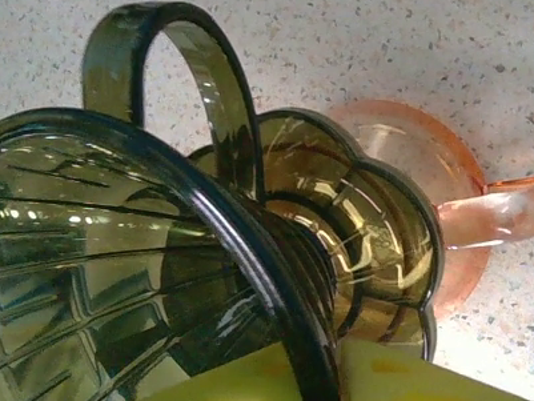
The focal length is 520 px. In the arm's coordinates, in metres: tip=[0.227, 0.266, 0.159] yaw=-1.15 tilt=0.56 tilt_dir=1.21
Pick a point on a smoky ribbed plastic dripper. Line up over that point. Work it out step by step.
Smoky ribbed plastic dripper: pixel (64, 273)
Going straight down, the gripper lands at: (414, 276)
Gap right in the picture ≈ -0.073 m
Gap up in the picture ≈ 0.008 m
Picture right, in the arm's axes = (cos(yaw), sin(yaw)) = (cos(-1.15), sin(-1.15)) = (0.408, -0.913)
Picture up, in the arm's axes = (-sin(yaw), cos(yaw)) = (0.913, 0.408)
Move = gap right * picture right + gap up * picture up = -0.073 * (0.408, -0.913) + 0.008 * (0.913, 0.408) = (-0.022, 0.070) m
Target = tip + move = (0.227, 0.266) + (-0.022, 0.070) = (0.205, 0.336) m
Distance to move = sqrt((-0.022)^2 + 0.070^2) = 0.073 m
Lined up before the move (within 0.02 m)? 0.073 >= 0.02, so no
